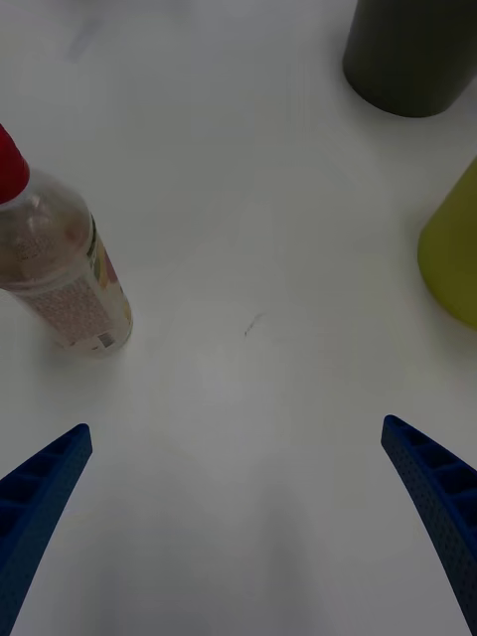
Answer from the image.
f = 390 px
depth reading for the bottle	199 mm.
